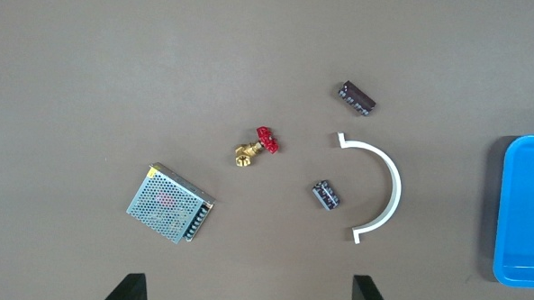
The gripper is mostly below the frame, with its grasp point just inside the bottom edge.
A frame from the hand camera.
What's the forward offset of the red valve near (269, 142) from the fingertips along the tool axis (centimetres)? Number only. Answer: 42.8
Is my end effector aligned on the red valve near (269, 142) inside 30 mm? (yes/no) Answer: No.
